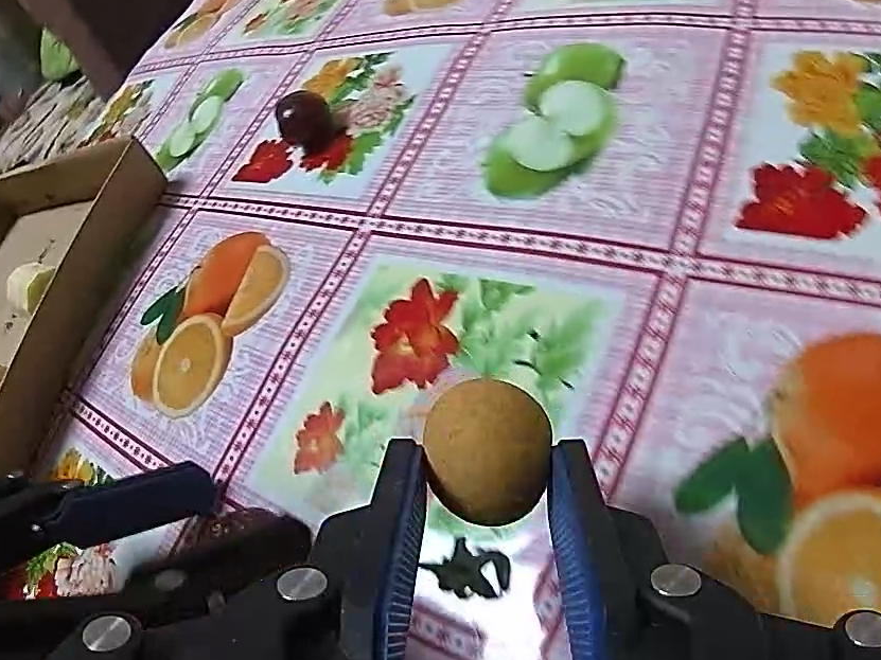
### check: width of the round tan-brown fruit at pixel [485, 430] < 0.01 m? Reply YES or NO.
NO.

